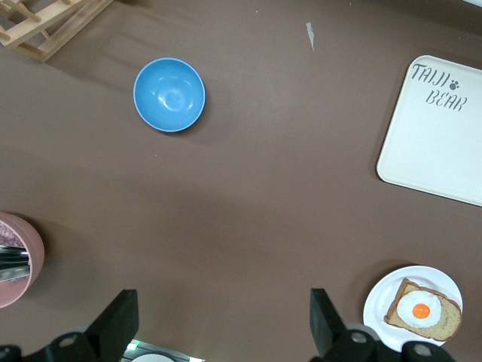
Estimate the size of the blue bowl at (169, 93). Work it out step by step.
Physical size ≈ 13.5 cm
Opposite edges: (169, 58), (169, 131)
Size in the image = 131 - 58 = 73 px
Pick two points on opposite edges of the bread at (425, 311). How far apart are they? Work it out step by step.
Physical size ≈ 10.6 cm
Opposite edges: (417, 333), (434, 290)
Size in the image = √((434 - 417)² + (333 - 290)²) = 46 px
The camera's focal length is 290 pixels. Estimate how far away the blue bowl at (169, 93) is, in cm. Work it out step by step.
Distance = focal length · physical size / size in the image = 290 · 13.5 / 73 = 53.6 cm
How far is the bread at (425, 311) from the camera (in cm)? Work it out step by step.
Distance = focal length · physical size / size in the image = 290 · 10.6 / 46 = 66.8 cm
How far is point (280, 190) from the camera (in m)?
0.63
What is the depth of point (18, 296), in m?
0.57
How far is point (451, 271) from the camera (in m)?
0.66
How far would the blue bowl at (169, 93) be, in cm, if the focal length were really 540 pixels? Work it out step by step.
Distance = focal length · physical size / size in the image = 540 · 13.5 / 73 = 99.9 cm
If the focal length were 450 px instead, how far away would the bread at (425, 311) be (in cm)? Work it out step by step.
Distance = focal length · physical size / size in the image = 450 · 10.6 / 46 = 103.7 cm
